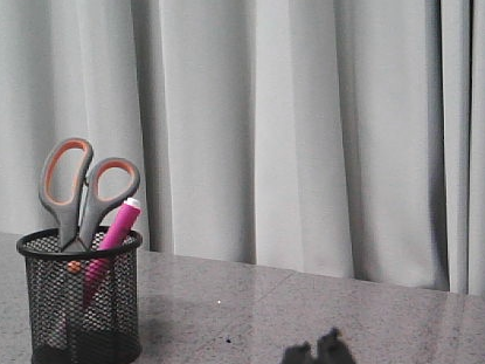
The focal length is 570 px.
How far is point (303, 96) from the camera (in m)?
0.67
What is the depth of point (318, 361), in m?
0.10
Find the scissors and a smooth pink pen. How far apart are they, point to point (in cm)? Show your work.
Scissors: at (76, 239), depth ≈ 47.1 cm
Smooth pink pen: at (129, 212), depth ≈ 46.5 cm
Gap in the image plane ≈ 5.0 cm
Depth gap = 47.1 - 46.5 = 0.6 cm
Straight-line distance = √(gap in the image plane² + depth gap²) = √(5.0² + 0.6²) = 5.0 cm
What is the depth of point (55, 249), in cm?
46.1
